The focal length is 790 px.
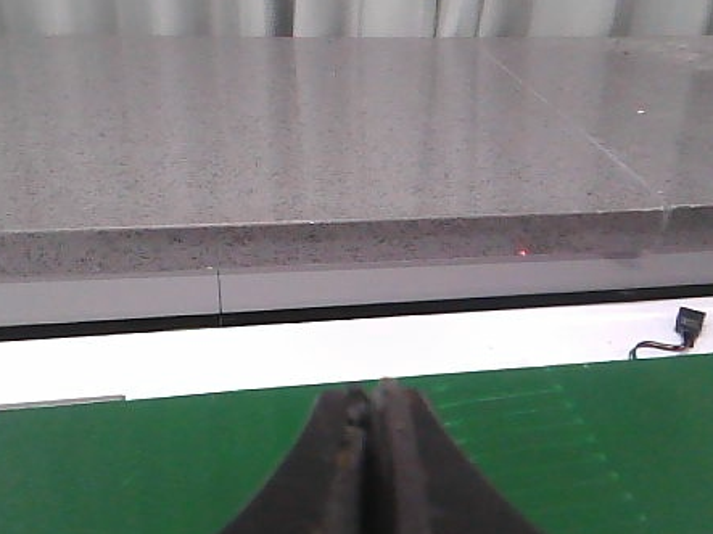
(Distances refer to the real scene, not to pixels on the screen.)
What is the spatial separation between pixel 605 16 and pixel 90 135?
0.865 metres

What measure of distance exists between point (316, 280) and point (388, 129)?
0.232 m

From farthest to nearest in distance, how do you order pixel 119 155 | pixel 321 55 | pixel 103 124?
pixel 321 55, pixel 103 124, pixel 119 155

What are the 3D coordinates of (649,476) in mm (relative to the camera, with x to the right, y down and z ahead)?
(153, 110, 415)

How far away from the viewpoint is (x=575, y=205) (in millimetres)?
657

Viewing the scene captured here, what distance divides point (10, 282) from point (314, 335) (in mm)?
236

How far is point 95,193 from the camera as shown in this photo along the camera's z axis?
0.646 m

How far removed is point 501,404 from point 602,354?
20.3cm

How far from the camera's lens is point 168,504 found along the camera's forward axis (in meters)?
0.393

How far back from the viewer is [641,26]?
129.2cm

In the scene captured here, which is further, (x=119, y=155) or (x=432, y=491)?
(x=119, y=155)

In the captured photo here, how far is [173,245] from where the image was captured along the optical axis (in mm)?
606

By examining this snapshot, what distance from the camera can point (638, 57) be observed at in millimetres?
1132

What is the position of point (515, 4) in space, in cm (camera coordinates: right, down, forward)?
(25.1, -41.4, 123.8)

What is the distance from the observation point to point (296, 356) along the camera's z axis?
0.621m

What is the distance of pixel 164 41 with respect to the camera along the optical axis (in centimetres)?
113.0

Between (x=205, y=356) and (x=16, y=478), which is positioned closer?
(x=16, y=478)

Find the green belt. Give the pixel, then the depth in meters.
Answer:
(94,504), 0.391 meters
